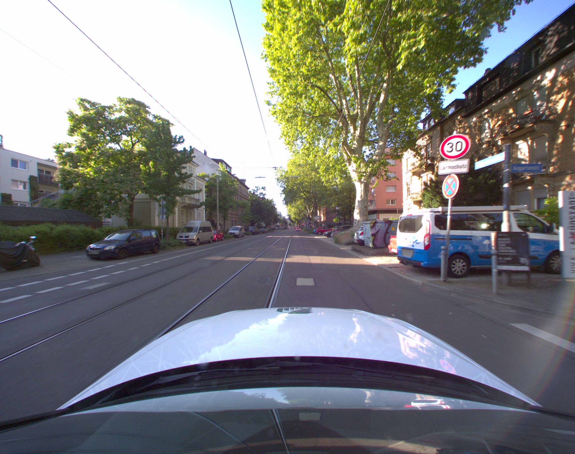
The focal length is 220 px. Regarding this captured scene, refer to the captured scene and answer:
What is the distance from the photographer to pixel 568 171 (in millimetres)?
13584

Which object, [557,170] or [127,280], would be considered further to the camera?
[557,170]

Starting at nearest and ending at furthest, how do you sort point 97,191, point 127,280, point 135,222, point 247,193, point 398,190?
point 127,280, point 97,191, point 135,222, point 398,190, point 247,193

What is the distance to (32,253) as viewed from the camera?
913 cm

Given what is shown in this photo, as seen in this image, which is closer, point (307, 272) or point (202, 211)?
point (307, 272)

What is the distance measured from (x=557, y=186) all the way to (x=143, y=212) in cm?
3613

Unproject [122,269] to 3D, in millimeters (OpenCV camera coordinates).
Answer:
(-6677, 1711, 8477)

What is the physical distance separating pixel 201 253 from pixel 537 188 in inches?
930

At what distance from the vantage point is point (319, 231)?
140ft

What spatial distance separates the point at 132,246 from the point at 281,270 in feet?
32.5

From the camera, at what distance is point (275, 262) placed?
945cm

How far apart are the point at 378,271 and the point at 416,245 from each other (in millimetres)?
1577

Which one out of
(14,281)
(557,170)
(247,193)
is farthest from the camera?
(247,193)

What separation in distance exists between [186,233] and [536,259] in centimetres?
2164

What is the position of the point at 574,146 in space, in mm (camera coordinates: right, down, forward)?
(17458, -4808, 13253)

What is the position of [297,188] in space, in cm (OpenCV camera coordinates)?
(129, -799, 4660)

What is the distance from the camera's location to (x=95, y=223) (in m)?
17.1

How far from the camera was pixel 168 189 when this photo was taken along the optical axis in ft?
57.0

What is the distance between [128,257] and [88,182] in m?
8.34

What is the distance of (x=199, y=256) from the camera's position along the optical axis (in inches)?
466

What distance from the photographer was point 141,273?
7510 millimetres

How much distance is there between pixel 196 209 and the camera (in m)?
34.5

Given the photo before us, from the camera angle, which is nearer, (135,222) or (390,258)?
(390,258)
